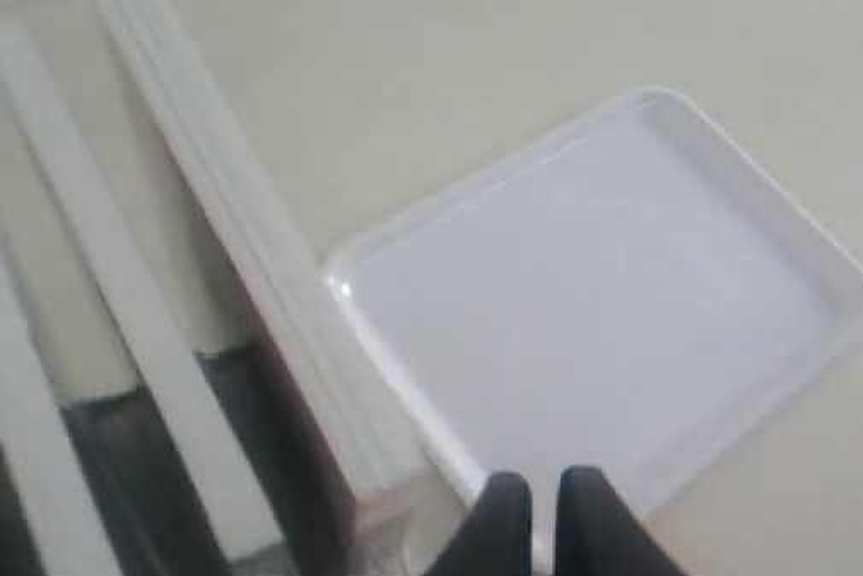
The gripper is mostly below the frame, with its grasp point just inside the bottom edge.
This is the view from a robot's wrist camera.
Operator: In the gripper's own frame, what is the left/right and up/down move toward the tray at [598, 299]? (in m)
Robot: You'd move 0.027 m to the right and 0.061 m down.
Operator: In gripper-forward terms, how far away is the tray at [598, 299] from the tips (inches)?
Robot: 12.6 in forward.
